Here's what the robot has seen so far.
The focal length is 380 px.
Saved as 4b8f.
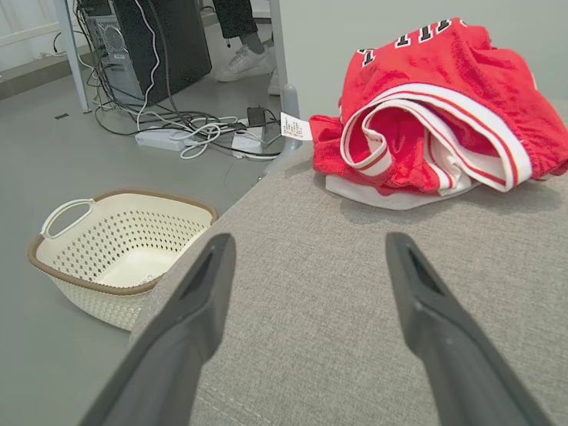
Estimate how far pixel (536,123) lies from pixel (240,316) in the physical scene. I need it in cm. 22.6 cm
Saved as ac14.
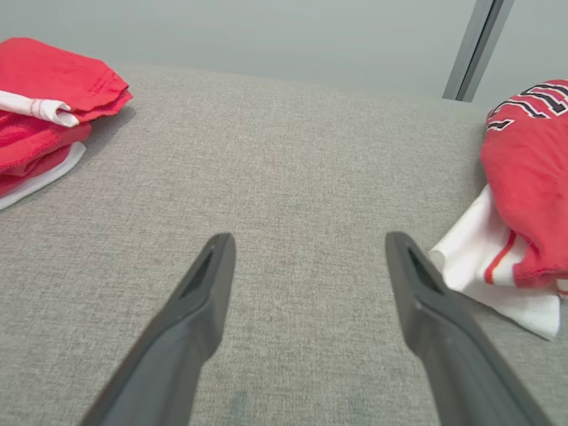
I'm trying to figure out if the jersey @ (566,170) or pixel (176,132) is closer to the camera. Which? The jersey @ (566,170)
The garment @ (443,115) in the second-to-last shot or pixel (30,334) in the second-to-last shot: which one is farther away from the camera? Pixel (30,334) in the second-to-last shot
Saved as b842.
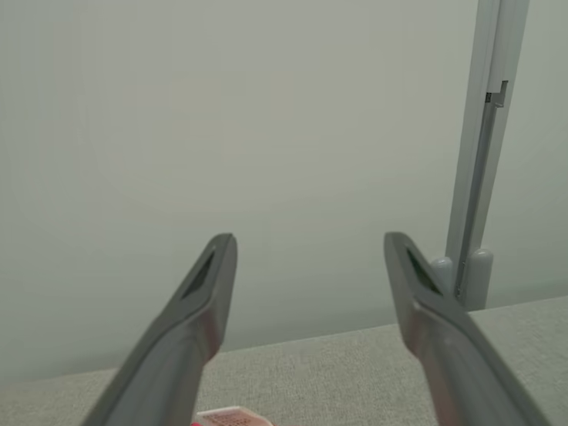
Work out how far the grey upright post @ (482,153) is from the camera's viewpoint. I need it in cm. 46.2 cm
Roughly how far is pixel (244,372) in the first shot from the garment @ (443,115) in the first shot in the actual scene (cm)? 20.4 cm
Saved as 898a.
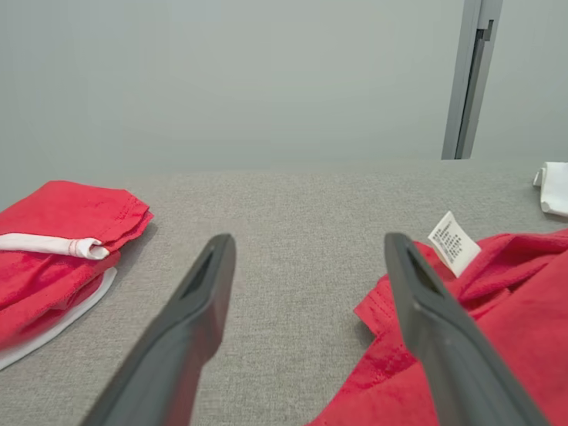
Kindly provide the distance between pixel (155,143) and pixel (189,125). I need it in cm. 7.6 cm
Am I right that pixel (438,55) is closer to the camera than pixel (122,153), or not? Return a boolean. True
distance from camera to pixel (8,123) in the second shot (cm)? 22.3 cm
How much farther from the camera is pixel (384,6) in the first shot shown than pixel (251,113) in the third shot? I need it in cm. 26.9 cm
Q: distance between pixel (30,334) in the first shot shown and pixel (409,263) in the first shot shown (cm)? 74.5 cm
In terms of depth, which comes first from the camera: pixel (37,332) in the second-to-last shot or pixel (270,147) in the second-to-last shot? Pixel (270,147) in the second-to-last shot
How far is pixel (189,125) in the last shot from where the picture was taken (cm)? 69.3 cm
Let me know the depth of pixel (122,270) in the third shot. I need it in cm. 48.2 cm
